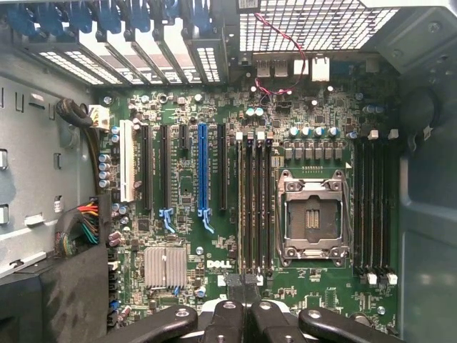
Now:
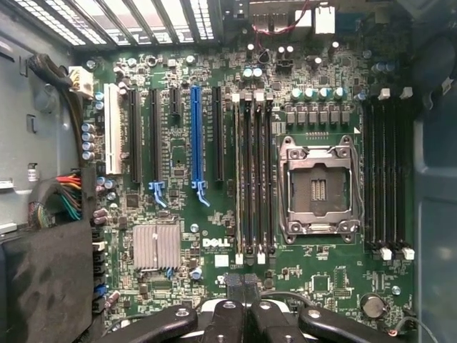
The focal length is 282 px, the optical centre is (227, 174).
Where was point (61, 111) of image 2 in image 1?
[80, 144]
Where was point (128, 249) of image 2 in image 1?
[139, 268]
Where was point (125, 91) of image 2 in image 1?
[138, 126]
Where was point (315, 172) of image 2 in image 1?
[310, 203]
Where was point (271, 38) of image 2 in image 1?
[272, 80]
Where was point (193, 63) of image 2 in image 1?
[201, 101]
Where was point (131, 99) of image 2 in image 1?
[144, 134]
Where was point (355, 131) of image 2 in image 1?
[347, 166]
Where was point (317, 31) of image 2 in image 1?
[313, 79]
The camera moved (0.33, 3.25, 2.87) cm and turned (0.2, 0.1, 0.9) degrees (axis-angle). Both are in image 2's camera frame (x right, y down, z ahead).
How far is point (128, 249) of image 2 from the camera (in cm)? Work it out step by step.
In image 1: (139, 268)
Lens distortion: small
Without the rotation = (139, 268) rotated by (-0.2, -0.1, -0.9) degrees = (140, 271)
Parallax in y = 271 − 249 = 22 px
Pixels from centre = 271 − 174 = 97 px
Depth = (focal length × move down − pixels from centre × move ahead) / parallax = (282 × 3.25 − 97 × 2.87) / 22 = (916.5 − 278.39) / 22 = 638.11 / 22 = 29.0 cm
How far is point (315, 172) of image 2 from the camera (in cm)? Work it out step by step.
In image 1: (310, 203)
Lens distortion: small
Without the rotation = (310, 203) rotated by (-0.2, -0.1, -0.9) degrees = (310, 203)
Parallax in y = 203 − 172 = 31 px
Pixels from centre = 203 − 174 = 29 px
Depth = (focal length × move down − pixels from centre × move ahead) / parallax = (282 × 3.25 − 29 × 2.87) / 31 = (916.5 − 83.23) / 31 = 833.27 / 31 = 26.9 cm
